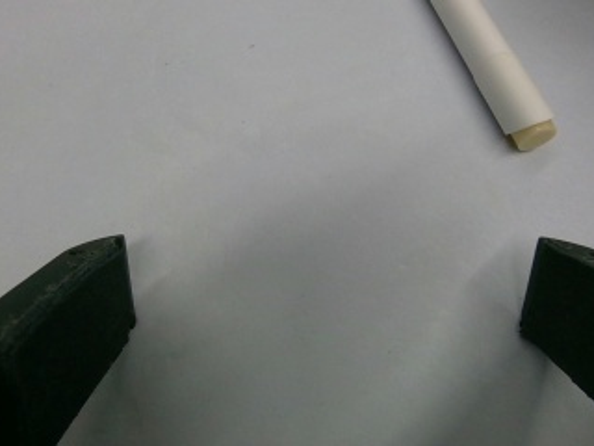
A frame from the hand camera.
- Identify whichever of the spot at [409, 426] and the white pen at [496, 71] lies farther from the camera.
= white pen at [496, 71]
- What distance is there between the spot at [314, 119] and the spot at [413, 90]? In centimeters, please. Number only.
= 3.4
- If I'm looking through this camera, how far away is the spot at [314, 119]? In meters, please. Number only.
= 0.125
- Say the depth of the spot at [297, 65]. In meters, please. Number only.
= 0.135
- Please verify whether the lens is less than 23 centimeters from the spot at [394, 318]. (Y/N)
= Y
